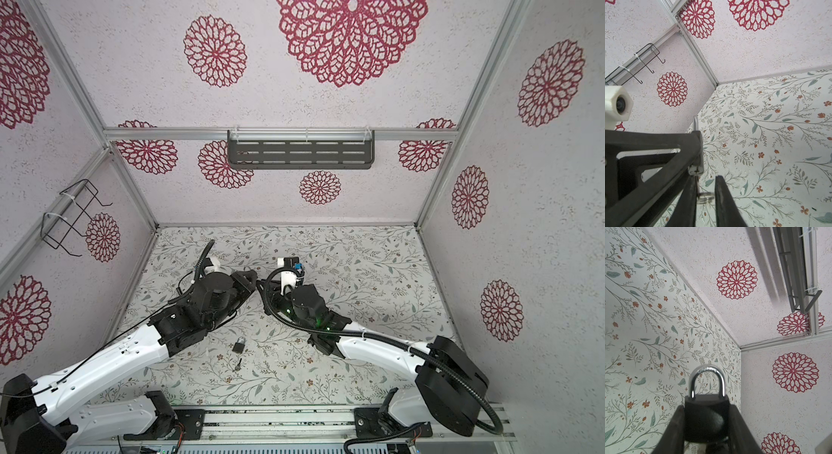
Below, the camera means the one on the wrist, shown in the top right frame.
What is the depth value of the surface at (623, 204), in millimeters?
Roughly 63 mm.
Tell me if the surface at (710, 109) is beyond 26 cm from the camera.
Yes
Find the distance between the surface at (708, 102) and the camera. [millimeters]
I'd estimate 700 mm.
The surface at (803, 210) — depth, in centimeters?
Estimated at 25.2 cm.
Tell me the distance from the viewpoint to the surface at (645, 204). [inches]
The depth is 2.7 in.
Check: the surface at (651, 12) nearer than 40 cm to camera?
No
